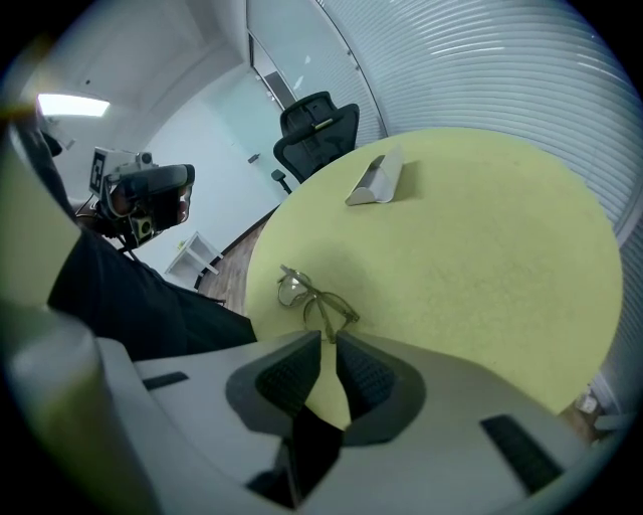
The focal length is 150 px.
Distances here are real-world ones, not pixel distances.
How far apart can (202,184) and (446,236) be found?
3010 millimetres

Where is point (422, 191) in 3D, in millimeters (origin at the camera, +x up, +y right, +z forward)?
(103, 162, 215)

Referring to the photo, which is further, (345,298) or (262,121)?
(262,121)

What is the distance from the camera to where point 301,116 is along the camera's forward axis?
1.816 feet

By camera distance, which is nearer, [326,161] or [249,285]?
[249,285]

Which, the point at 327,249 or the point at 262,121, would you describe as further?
the point at 262,121

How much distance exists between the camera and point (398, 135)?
1.541ft

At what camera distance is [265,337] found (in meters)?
0.18

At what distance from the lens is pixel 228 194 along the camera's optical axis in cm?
219.2

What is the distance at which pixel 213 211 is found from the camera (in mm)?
2223

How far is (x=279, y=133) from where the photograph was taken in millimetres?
1981

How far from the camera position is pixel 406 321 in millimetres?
120

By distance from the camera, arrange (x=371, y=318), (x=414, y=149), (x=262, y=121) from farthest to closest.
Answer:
(x=262, y=121), (x=414, y=149), (x=371, y=318)

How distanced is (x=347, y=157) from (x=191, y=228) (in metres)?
2.98

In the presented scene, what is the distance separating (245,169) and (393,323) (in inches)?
109.59

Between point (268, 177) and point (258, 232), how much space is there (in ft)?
3.16

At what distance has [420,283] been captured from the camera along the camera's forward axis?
13.5 centimetres

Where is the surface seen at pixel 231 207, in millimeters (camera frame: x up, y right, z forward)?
(797, -1608, 2316)

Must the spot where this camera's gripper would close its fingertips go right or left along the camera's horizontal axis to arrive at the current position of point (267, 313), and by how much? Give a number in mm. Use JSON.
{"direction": "left", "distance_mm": 77}

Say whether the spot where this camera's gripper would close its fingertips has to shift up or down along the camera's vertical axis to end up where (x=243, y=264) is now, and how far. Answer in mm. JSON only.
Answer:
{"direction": "down", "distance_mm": 96}

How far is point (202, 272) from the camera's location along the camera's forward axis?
2.59 meters

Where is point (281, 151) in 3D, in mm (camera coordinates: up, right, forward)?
(481, -201, 618)

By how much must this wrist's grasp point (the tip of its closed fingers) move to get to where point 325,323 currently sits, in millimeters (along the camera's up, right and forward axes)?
(-23, 7, 51)

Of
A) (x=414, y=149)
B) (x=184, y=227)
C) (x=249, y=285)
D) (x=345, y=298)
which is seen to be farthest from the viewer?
(x=184, y=227)

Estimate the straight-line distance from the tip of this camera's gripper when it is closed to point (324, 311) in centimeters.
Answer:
6.2

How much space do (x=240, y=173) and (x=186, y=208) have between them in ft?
8.44

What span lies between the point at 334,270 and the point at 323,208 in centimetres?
18.1
